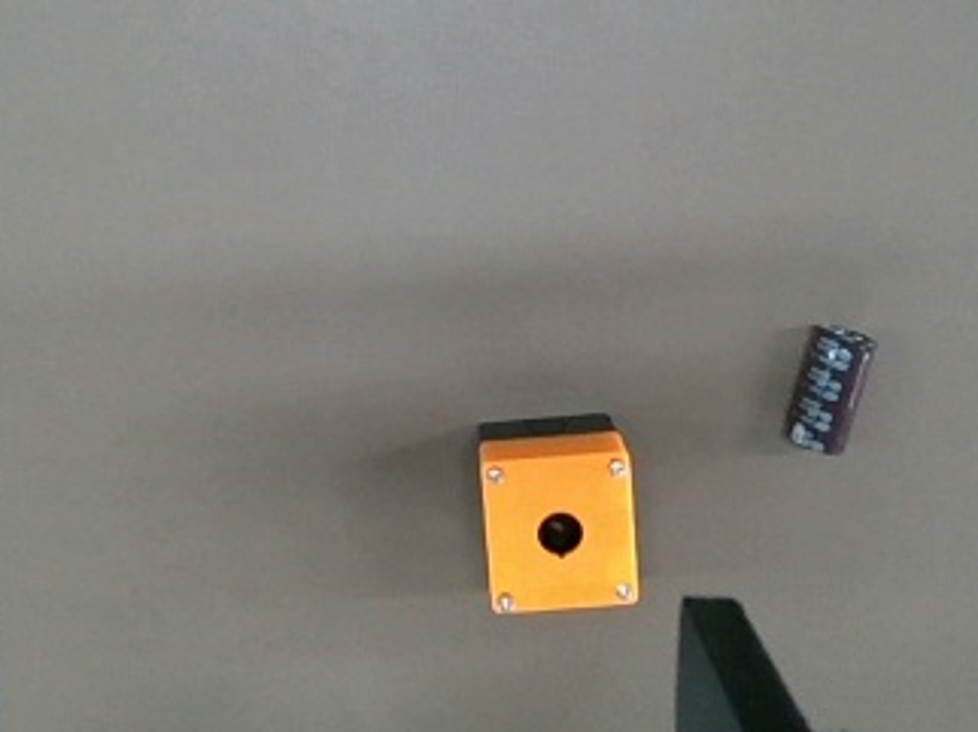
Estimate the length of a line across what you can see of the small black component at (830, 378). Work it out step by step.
True size ≈ 6.6 cm
Endpoints: (808, 451), (845, 329)
Apparent size = √((845 − 808)² + (451 − 329)²) = 127 px
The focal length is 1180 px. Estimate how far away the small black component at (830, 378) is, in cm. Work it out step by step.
Distance from the camera = focal length × true size ÷ apparent size = 1180 × 6.6 ÷ 127 = 61.3 cm
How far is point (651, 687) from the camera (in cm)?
64.8
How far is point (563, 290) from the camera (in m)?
0.618
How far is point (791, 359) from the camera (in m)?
0.621
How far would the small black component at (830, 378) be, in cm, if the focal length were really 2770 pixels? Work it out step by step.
Distance from the camera = focal length × true size ÷ apparent size = 2770 × 6.6 ÷ 127 = 144.0 cm
